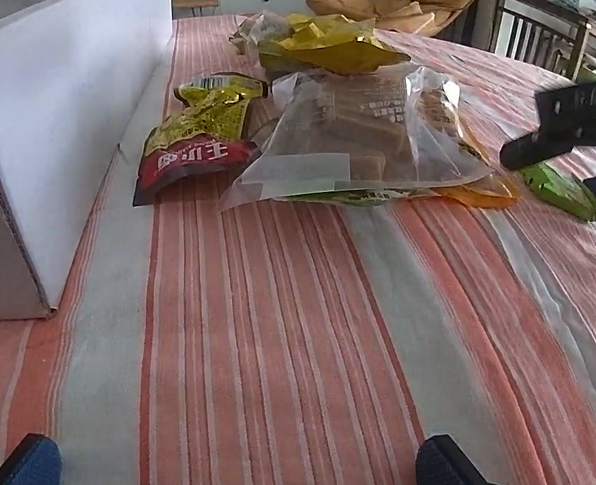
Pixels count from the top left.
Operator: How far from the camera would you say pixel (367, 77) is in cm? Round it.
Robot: 24
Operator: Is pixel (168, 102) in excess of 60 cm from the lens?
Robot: no
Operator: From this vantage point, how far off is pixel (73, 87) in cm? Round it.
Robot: 18
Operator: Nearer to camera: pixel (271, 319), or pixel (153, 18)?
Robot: pixel (271, 319)
